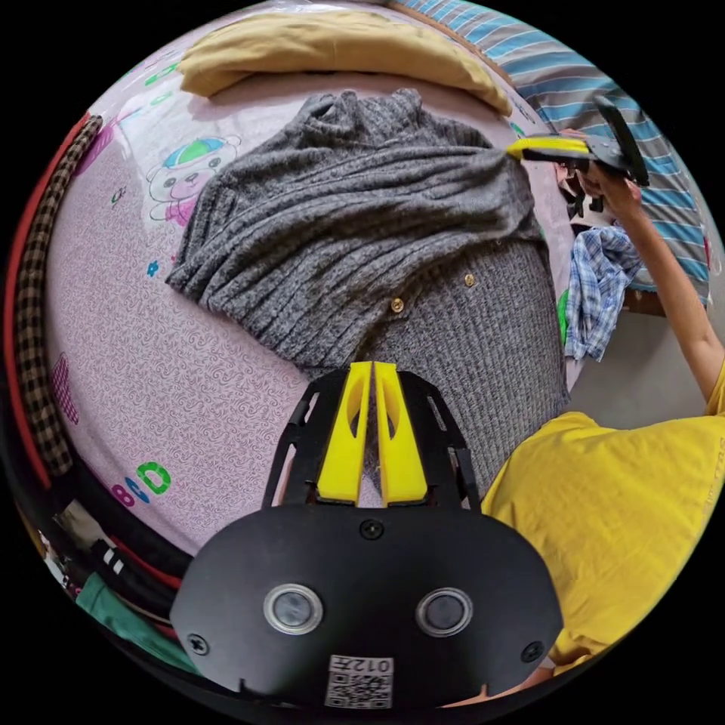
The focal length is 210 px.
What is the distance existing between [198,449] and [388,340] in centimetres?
20.1

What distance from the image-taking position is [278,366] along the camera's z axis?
163mm

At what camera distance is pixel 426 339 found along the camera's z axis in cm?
19.9

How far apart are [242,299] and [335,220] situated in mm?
86

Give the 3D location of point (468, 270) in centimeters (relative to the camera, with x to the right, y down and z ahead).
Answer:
(11.1, -10.5, 20.0)

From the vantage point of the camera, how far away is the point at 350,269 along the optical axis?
0.145m

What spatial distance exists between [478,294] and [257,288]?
0.215 metres

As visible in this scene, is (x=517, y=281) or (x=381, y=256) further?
(x=517, y=281)

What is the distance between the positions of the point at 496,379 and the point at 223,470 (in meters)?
0.327

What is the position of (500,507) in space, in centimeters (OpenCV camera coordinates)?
(22.4, 23.1, 26.5)

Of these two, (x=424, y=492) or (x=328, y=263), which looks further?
(x=328, y=263)

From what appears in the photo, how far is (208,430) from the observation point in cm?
15.1

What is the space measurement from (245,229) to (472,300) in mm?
219

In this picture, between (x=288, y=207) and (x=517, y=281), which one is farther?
(x=517, y=281)

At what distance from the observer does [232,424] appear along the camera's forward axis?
0.517 ft

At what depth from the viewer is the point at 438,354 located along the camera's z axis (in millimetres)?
207

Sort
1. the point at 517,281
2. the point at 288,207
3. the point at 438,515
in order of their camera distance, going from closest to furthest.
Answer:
the point at 438,515 < the point at 288,207 < the point at 517,281

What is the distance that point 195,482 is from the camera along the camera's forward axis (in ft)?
0.491

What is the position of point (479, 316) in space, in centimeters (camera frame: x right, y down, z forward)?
(12.8, -5.8, 21.4)

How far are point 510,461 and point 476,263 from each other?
0.322 meters

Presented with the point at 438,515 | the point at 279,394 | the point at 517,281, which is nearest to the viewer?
the point at 438,515

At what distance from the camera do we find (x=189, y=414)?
14.3 cm

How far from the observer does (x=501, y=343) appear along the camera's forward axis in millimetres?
238
